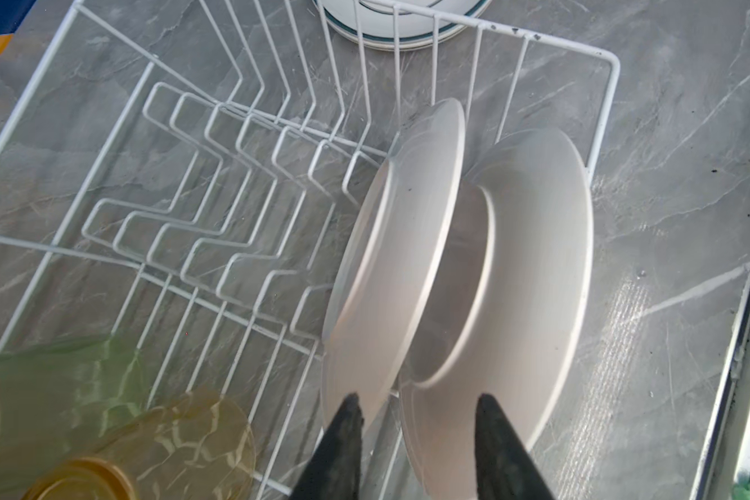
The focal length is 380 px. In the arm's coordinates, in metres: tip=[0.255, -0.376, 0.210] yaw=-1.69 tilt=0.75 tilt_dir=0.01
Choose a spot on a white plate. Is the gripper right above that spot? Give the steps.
White plate: at (501, 321)
Going straight down, the gripper lands at: (435, 375)
Error right in the image ≈ 0.028 m
Error up in the image ≈ 0.021 m
Image right, in the arm's axes = (cos(yaw), sin(yaw)) = (cos(-1.69), sin(-1.69)) = (-0.119, -0.993)
Image up, in the arm's axes = (-sin(yaw), cos(yaw)) = (0.993, -0.119)
Move = error right * image right + error up * image up = 0.028 * (-0.119, -0.993) + 0.021 * (0.993, -0.119) = (0.018, -0.030) m
Target = tip + move = (0.255, -0.376) + (0.018, -0.030) = (0.273, -0.406) m
Length of the move = sqrt(0.018^2 + (-0.030)^2) = 0.035 m
Lined up (within 0.02 m)? 0.035 >= 0.02, so no
